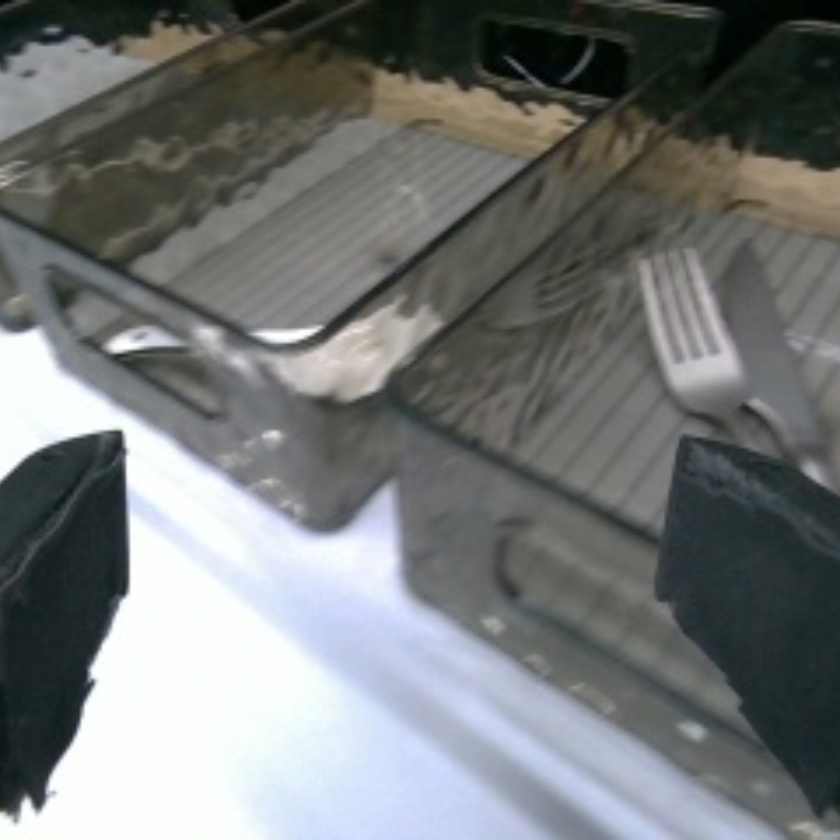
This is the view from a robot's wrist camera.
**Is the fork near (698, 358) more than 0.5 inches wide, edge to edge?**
yes

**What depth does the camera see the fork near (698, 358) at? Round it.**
Relative to the camera, the fork near (698, 358) sits at a depth of 10 inches.

